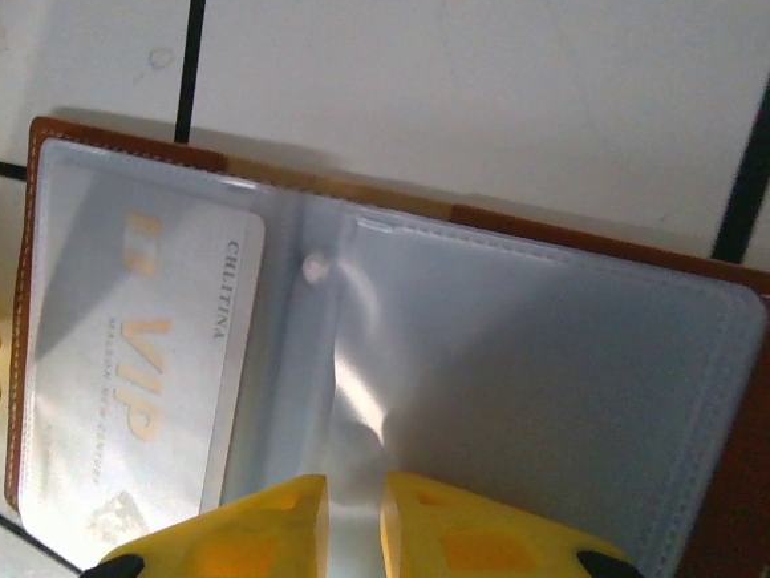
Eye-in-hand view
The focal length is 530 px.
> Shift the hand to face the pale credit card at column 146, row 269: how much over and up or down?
4.5 cm left and 3.0 cm up, then it's aligned.
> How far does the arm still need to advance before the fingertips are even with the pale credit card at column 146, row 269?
Roughly 3.6 cm ahead of the tips.
